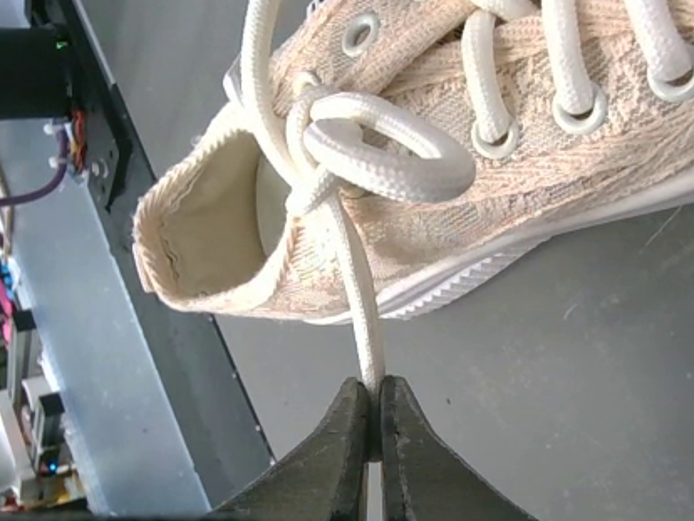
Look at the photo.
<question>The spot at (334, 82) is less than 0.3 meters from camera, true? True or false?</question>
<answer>True.</answer>
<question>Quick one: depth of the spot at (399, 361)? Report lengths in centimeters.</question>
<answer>Maybe 25.5 centimeters.</answer>
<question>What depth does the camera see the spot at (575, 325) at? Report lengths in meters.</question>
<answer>Its depth is about 0.183 meters.</answer>
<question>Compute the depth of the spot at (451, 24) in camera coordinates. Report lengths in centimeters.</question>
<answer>Maybe 12.1 centimeters.</answer>
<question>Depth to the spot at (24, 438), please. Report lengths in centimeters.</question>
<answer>Maybe 103.1 centimeters.</answer>
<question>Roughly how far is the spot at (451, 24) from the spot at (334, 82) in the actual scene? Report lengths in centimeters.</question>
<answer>About 2.7 centimeters apart.</answer>
